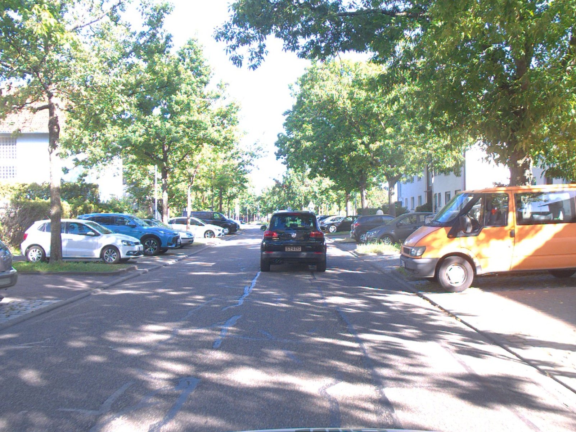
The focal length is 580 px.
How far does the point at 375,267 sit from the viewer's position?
711 inches

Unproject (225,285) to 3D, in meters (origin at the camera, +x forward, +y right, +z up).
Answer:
(13.09, -1.40, -1.49)

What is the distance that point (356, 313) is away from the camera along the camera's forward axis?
9.09 meters

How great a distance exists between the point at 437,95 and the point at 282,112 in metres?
31.8

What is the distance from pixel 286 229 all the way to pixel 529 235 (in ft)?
20.2

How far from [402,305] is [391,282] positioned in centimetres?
360

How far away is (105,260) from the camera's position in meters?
19.8

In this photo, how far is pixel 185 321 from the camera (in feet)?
28.4

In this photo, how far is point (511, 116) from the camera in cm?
1402

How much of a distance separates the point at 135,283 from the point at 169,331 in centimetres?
679

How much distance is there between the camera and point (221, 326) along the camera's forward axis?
26.9 feet

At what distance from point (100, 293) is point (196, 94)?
58.7 ft

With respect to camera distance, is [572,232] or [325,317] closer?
[325,317]

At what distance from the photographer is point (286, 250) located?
1520 cm

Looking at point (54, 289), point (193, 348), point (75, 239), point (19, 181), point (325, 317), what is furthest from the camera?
point (19, 181)

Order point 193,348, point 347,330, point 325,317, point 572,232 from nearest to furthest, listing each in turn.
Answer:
point 193,348 < point 347,330 < point 325,317 < point 572,232

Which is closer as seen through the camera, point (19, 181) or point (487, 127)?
point (487, 127)

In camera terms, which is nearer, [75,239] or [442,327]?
[442,327]

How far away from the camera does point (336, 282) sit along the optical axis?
1345 centimetres

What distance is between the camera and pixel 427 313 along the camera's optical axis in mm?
9288

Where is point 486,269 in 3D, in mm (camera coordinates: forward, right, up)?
(11597, 4015, -1025)

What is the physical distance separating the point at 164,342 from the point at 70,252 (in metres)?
13.7

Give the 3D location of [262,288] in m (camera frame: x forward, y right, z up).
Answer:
(12.31, -0.53, -1.47)
